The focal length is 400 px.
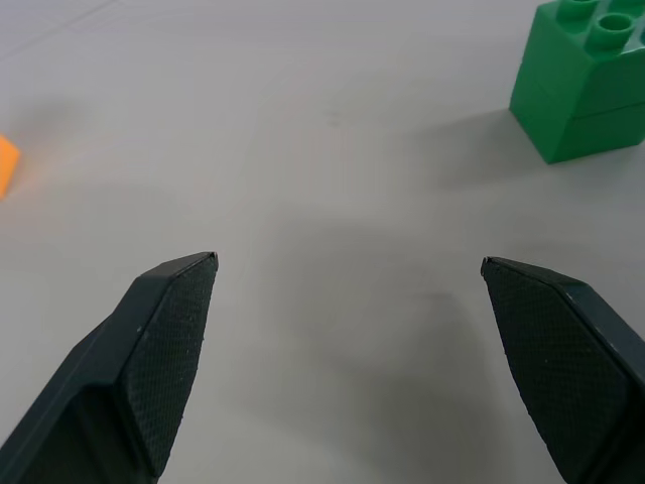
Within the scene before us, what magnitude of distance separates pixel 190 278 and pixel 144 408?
0.03 meters

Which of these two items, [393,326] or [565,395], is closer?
[565,395]

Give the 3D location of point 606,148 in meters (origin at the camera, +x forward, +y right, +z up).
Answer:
(0.140, 0.101, 0.034)

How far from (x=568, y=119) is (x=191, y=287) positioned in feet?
0.41

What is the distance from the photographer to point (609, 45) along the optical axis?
109mm

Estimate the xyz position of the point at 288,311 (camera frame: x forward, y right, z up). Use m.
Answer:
(0.122, -0.010, -0.021)

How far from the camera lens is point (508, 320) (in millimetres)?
89

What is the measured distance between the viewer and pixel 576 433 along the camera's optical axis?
6.5 cm

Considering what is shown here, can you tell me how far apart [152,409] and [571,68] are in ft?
0.46

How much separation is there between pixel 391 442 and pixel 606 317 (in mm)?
57

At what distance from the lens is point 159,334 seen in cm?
6.6

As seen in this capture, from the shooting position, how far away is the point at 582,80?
0.12 m

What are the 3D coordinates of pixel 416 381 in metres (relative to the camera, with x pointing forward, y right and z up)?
(0.104, 0.025, -0.036)

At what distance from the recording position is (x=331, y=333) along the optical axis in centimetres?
11.8

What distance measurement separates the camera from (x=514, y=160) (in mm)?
150

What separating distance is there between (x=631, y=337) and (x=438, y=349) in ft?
0.17

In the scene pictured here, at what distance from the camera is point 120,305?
0.220 ft

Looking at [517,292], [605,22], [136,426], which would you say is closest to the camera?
[136,426]

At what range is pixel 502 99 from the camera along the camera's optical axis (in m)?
0.17

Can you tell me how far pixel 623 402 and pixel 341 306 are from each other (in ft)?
0.25

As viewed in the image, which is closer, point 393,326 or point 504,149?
point 393,326

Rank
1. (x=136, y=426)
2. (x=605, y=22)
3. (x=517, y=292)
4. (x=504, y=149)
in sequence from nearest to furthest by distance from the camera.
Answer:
(x=136, y=426), (x=517, y=292), (x=605, y=22), (x=504, y=149)

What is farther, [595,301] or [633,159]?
[633,159]
